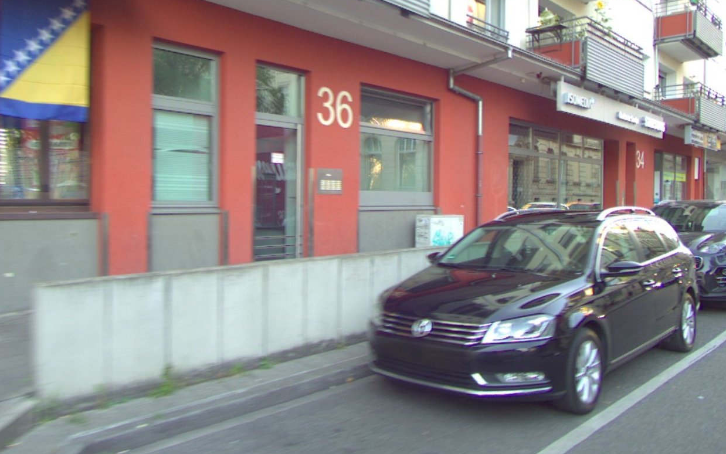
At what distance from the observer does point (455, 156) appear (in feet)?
39.3

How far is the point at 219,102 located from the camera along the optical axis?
763 cm

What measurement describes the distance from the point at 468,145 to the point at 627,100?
7097 millimetres

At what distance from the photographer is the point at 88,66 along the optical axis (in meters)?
6.63

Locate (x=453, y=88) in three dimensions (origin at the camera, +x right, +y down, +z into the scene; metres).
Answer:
(1.76, -2.66, 11.78)

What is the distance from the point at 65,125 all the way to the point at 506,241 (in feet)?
17.7

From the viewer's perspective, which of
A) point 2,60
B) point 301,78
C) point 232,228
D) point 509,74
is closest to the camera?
point 2,60

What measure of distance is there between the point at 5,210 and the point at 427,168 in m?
7.88

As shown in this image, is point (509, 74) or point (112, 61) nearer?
point (112, 61)

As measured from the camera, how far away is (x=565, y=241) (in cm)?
733

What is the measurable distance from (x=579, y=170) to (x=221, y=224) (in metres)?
56.5

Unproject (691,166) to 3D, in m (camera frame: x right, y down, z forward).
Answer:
(13.57, -2.48, 26.09)

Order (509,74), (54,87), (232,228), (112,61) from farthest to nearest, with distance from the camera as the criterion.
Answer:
(509,74) → (232,228) → (112,61) → (54,87)

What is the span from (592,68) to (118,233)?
1091 centimetres

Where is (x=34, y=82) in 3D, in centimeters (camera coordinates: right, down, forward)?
(-336, -142, 555)

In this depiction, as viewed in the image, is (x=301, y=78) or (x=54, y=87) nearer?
(x=54, y=87)

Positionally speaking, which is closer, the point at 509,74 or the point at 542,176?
the point at 509,74

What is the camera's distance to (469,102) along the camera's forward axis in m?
12.3

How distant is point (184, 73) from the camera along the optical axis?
27.5ft

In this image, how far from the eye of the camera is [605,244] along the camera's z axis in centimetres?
525

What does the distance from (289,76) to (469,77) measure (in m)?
4.61

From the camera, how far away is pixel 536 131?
17960 millimetres

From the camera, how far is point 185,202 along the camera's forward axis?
7.35m
